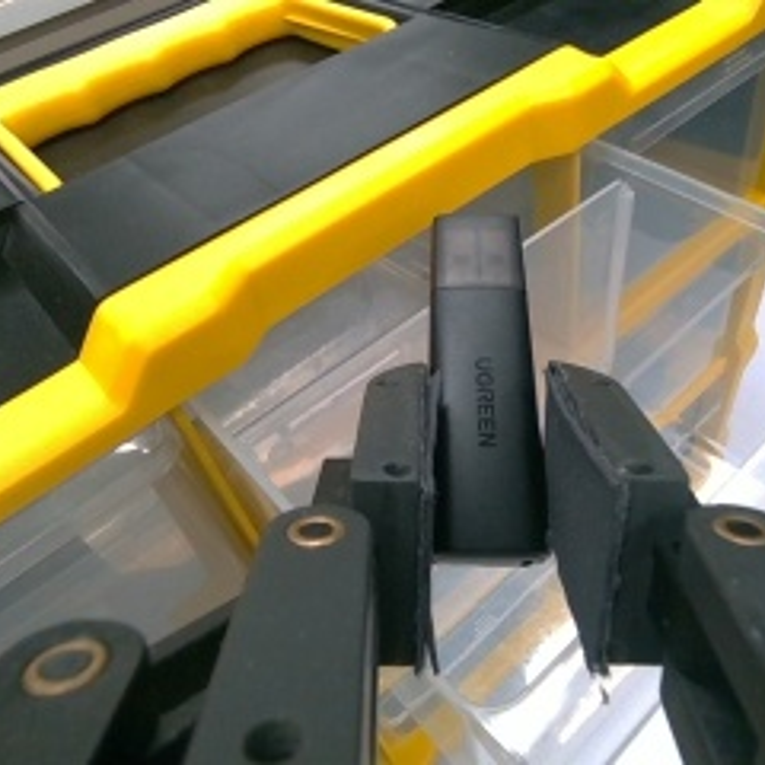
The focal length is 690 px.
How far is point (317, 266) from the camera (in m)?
0.136
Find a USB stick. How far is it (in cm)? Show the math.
Position in the image: (486, 447)
Endpoints: (441, 391), (534, 389)
Size in pixels = sqrt((534 - 441)**2 + (391 - 389)**2) = 93 px
Actual size ~ 1.3 cm
Distance from the camera = focal length * actual size / size in pixels = 690 * 1.3 / 93 = 9.6 cm
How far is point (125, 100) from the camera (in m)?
0.215
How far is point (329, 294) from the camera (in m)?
0.153
